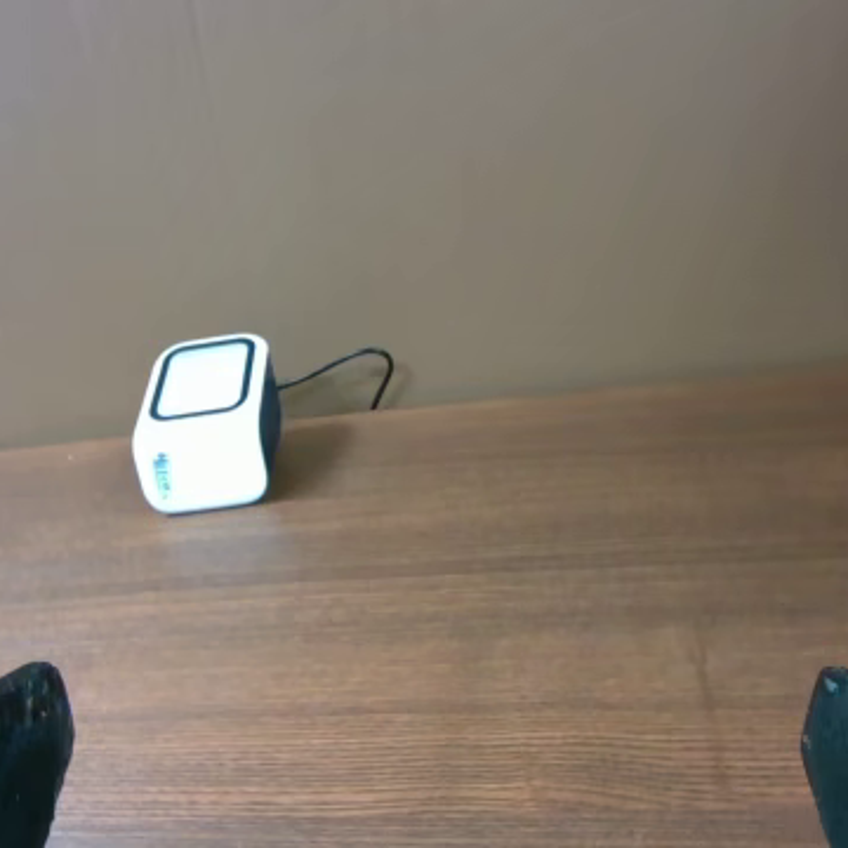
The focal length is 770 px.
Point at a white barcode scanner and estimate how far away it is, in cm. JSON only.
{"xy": [213, 413], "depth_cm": 52.3}
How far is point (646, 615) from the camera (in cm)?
37.4
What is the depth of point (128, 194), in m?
0.602
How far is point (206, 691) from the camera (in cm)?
37.1
